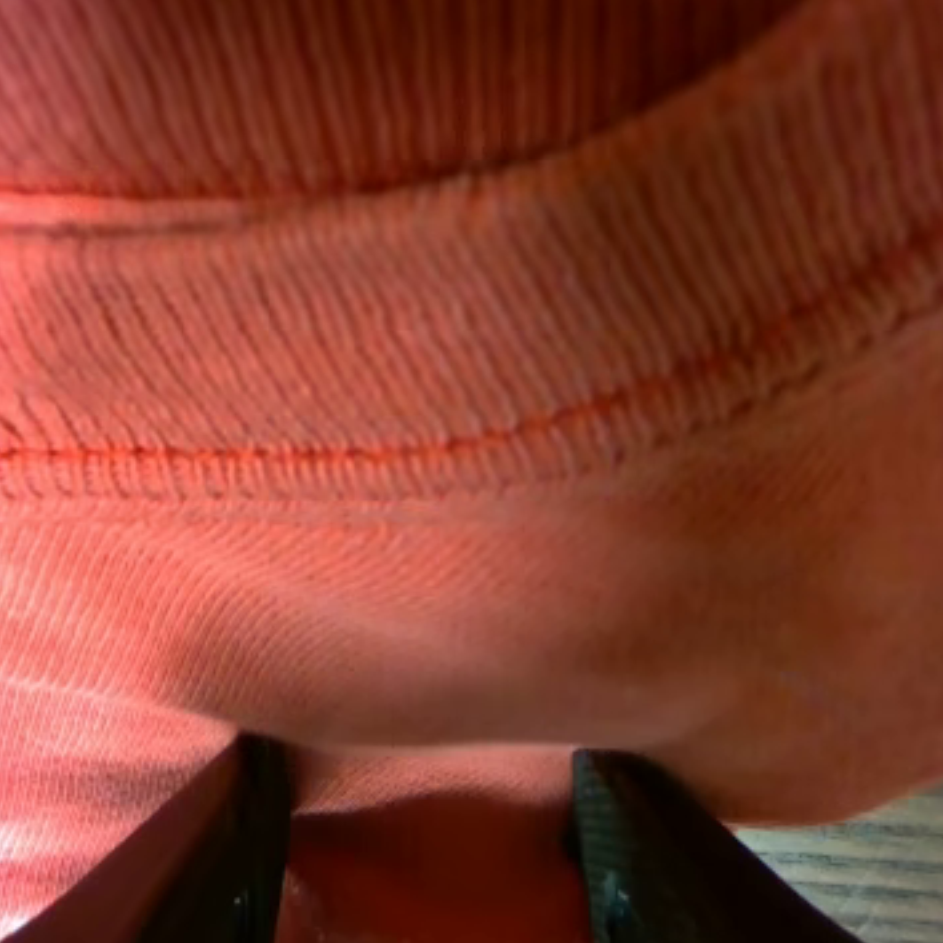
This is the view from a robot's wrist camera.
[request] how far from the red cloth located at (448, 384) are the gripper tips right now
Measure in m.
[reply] 0.052 m, roughly.
